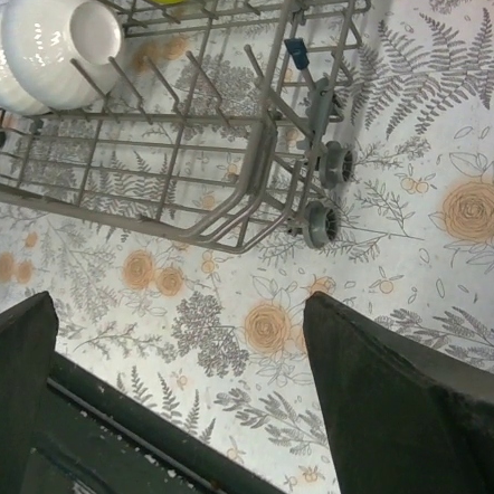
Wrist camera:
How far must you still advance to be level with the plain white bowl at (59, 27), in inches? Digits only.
12.6
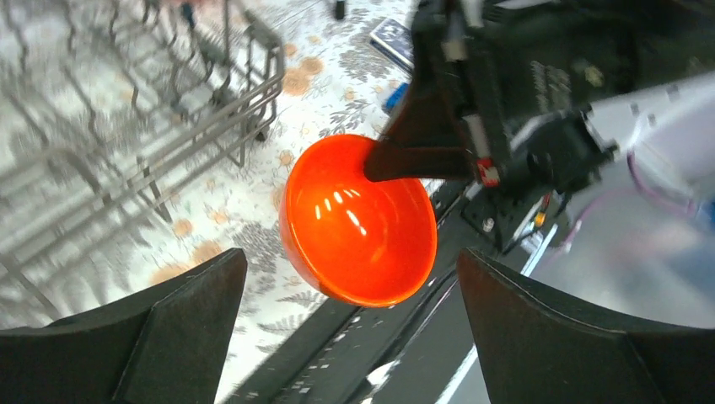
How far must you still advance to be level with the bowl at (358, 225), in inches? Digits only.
3.0
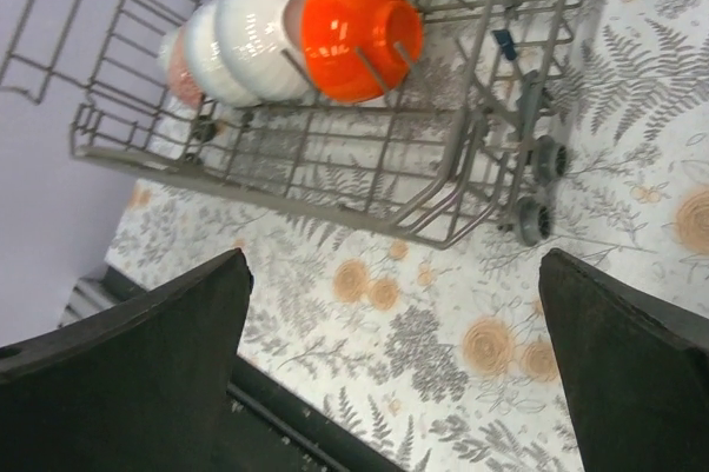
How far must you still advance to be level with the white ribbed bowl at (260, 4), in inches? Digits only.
12.4
